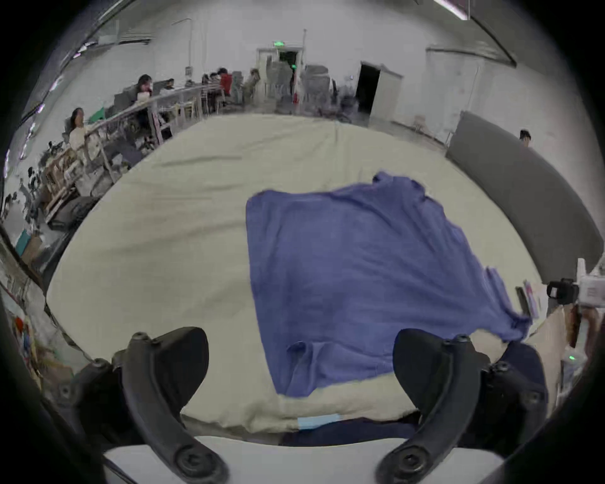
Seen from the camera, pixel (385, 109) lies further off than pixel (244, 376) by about 498.3 cm.
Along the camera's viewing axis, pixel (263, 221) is 33.5 cm out.
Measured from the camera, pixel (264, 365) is 18.5 cm away.
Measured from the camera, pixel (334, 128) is 89.4 cm away.
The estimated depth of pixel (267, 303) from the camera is 23.7 cm.
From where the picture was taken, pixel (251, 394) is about 15.8 cm away.
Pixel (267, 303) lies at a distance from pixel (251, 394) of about 12.6 cm.
